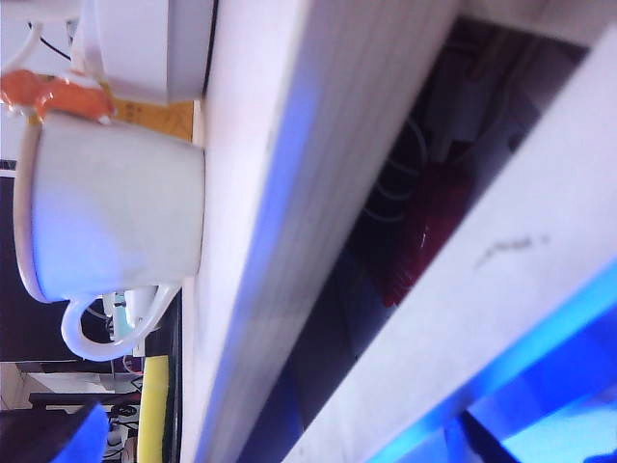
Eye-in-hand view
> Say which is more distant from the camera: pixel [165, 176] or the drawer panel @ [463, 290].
pixel [165, 176]
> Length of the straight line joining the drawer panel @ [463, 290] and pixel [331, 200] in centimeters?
3.3 cm
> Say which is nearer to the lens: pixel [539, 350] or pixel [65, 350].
pixel [539, 350]
